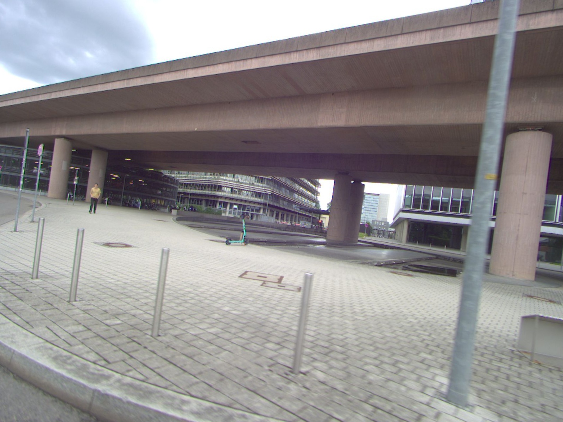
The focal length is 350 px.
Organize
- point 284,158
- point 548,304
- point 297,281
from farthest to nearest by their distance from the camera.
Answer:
point 284,158 → point 548,304 → point 297,281

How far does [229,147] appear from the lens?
3509 centimetres

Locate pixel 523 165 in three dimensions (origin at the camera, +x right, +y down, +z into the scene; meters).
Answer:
(12.27, -2.20, 17.79)

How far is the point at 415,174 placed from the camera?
116 ft

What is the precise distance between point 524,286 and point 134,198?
55282 mm

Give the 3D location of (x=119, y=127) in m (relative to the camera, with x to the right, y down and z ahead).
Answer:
(-17.20, -8.52, 36.80)

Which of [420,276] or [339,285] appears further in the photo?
[420,276]

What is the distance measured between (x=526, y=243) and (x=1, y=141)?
74.3m

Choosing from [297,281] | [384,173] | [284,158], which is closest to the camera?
[297,281]

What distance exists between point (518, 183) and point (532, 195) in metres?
0.87

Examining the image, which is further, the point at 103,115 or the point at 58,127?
the point at 58,127

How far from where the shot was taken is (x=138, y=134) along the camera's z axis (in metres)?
35.7

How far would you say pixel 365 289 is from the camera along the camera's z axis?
805 cm

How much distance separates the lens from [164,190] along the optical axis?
63203 millimetres

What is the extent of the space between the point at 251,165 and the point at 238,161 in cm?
235

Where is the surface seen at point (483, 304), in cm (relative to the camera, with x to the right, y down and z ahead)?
(174, 77, 299)

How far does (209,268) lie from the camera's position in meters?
8.16

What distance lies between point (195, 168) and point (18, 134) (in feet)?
83.8

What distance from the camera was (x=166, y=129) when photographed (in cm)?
3257

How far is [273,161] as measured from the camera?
1740 inches

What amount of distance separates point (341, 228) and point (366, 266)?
25.7 m

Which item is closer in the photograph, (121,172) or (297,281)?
(297,281)

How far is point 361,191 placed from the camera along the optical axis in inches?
1702
